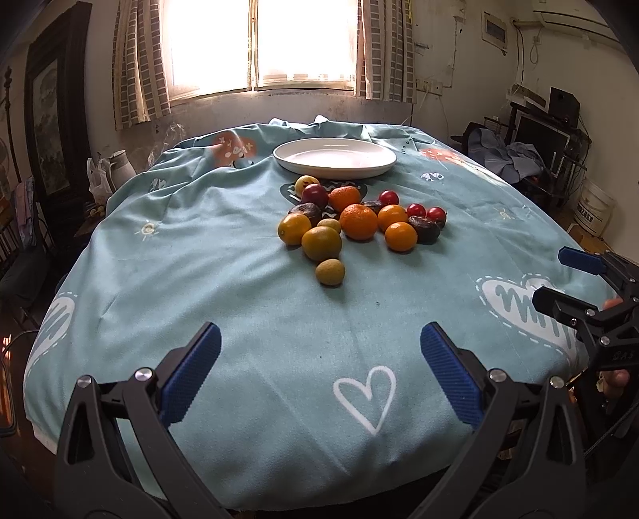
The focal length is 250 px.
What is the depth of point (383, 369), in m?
0.158
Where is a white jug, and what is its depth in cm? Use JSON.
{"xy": [119, 170], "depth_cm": 74.1}
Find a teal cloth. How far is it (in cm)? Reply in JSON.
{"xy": [239, 303], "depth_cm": 21.6}
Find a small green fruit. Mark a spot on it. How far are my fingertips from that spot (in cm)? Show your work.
Where the fingertips would meet: pixel (319, 317), depth ≈ 13.1 cm
Small green fruit: pixel (330, 272), depth ≈ 23.0 cm
Ahead = object depth - fingertip depth = 23.0 - 13.1 = 9.9 cm
Right of the fingertips ≈ 1.0 cm
Down from the fingertips ≈ -1.7 cm
Distance = sqrt(ahead^2 + right^2 + down^2) = sqrt(9.9^2 + 1.0^2 + (-1.7)^2) = 10.1 cm
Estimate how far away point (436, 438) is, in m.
0.111
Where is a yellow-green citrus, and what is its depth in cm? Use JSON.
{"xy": [321, 243], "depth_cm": 24.9}
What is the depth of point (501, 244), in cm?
27.8
